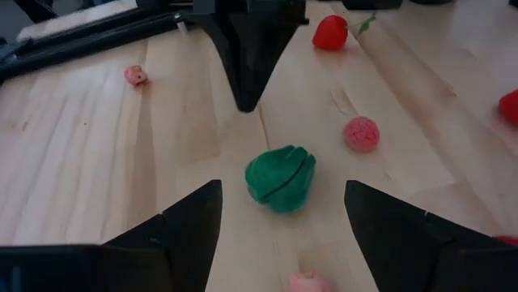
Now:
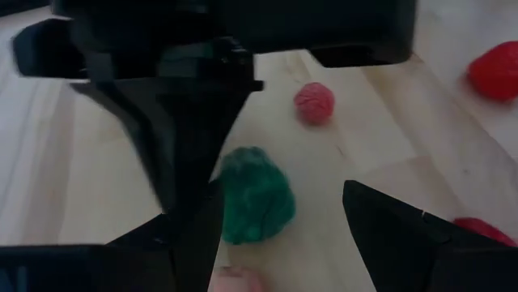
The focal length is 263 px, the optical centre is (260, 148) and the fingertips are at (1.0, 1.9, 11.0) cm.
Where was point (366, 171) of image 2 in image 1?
[410, 193]
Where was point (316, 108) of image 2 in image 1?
[363, 139]
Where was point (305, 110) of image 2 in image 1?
[353, 141]
